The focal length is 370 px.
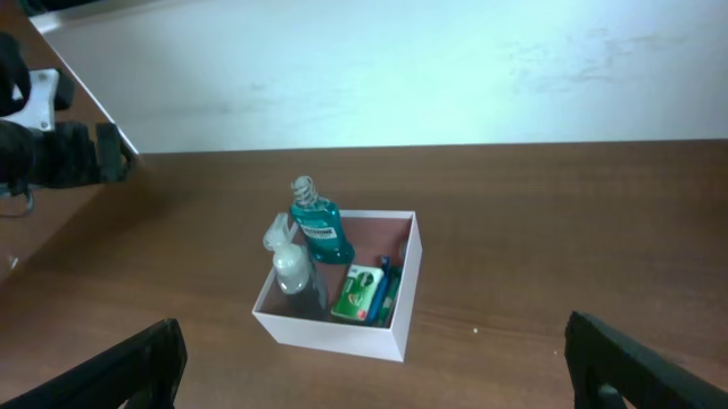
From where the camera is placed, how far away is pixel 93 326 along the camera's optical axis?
0.658 metres

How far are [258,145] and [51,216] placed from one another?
54.3 centimetres

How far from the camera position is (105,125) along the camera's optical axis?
420mm

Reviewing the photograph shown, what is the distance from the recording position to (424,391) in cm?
45.5

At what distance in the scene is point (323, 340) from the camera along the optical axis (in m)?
0.495

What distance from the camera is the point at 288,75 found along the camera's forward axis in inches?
31.03

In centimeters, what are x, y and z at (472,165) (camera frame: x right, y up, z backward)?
(22.4, 7.7, -73.9)

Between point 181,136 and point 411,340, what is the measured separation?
2.823 ft

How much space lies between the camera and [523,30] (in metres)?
0.601

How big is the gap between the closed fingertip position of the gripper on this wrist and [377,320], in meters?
0.448

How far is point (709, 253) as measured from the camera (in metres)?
0.497

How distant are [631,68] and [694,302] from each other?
0.374 meters

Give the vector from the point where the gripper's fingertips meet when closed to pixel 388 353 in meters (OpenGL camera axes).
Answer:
(0.036, -0.161, -0.384)

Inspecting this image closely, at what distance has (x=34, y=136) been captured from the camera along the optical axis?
0.352 m

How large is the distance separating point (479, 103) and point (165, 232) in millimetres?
717

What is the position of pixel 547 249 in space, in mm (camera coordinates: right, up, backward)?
(285, -70, -560)

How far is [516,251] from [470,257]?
71 millimetres

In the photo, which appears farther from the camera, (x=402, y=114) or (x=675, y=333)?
(x=402, y=114)

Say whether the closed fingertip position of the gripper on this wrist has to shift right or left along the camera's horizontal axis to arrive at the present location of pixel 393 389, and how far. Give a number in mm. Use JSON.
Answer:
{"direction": "right", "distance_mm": 41}

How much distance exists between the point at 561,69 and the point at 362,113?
1.266 feet

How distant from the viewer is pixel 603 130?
2.249ft

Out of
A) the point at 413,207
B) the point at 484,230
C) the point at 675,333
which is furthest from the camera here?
the point at 413,207

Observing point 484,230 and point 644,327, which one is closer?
point 644,327

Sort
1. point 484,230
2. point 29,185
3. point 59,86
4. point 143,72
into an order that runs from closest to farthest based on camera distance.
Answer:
point 29,185, point 59,86, point 484,230, point 143,72

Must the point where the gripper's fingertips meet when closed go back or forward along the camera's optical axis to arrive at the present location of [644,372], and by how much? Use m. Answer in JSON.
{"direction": "back", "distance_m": 0.027}

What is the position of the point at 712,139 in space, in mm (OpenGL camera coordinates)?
(618, 114, -643)

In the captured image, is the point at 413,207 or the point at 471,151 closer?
the point at 413,207
